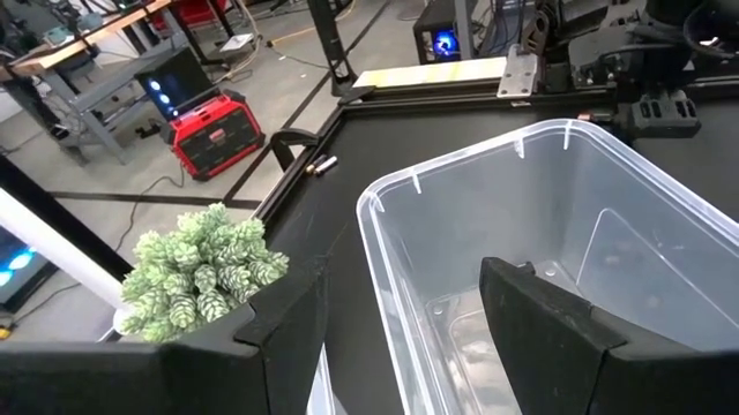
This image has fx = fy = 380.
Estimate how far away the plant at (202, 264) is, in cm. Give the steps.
Physical span ≈ 13.6 cm
Edges: (127, 302), (262, 235)
Span in pixels = √((262 - 127)² + (302 - 235)²) = 151 px
Distance from the camera = focal length × physical span / span in pixels = 380 × 13.6 / 151 = 34.2 cm
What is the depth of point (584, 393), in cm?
6.2
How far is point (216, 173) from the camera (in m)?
2.410
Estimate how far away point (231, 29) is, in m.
4.073
